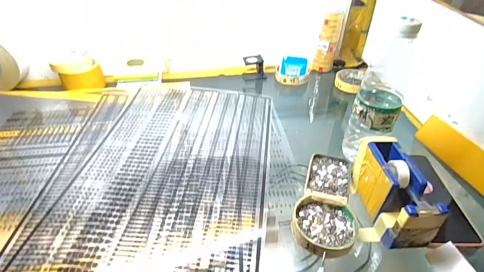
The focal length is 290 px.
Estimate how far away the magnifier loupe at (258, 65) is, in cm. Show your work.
Endpoints: (254, 55), (254, 80)
True size ~ 6.1 cm
Apparent size = 80 - 55 = 25 px
Depth = focal length * true size / apparent size = 290 * 6.1 / 25 = 70.8 cm
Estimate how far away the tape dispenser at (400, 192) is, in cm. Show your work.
Endpoints: (393, 136), (393, 248)
True size ~ 14.5 cm
Apparent size = 248 - 136 = 112 px
Depth = focal length * true size / apparent size = 290 * 14.5 / 112 = 37.5 cm
